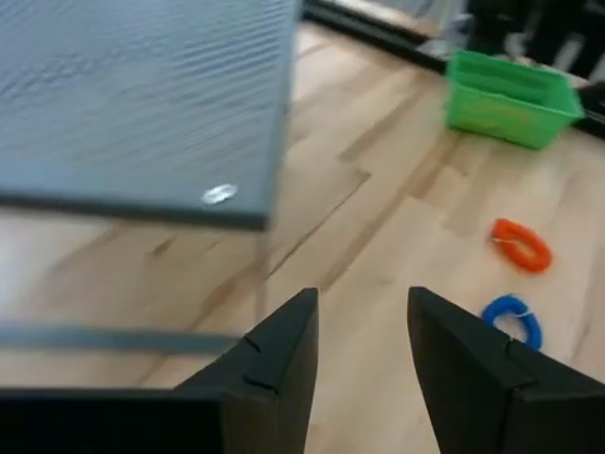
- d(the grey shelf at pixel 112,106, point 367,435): 23.0 centimetres.
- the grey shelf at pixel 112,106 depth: 20.5 centimetres.
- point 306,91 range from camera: 51.7 centimetres.
